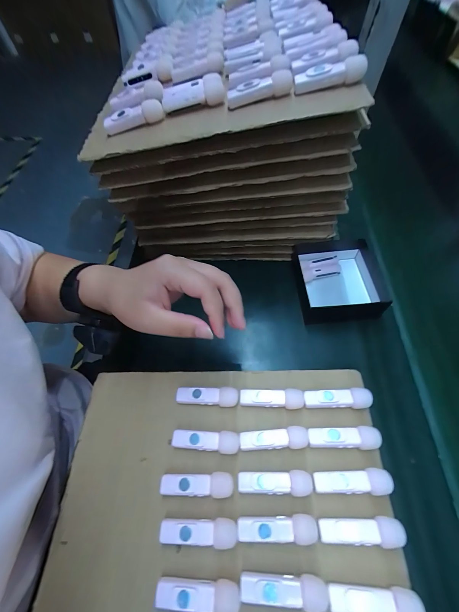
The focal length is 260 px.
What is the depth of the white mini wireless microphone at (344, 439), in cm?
24.3
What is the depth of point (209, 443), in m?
0.25
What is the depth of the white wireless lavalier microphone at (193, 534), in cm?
22.0
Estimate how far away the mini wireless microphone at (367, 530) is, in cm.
20.9
